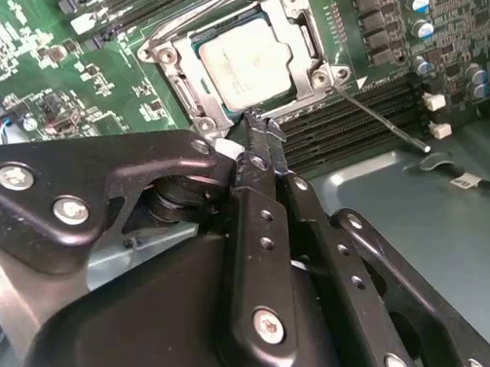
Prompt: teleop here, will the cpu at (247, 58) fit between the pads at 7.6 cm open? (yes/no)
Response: Yes

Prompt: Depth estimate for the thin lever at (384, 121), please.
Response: 22.8 cm

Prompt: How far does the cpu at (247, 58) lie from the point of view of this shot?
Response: 20.4 cm

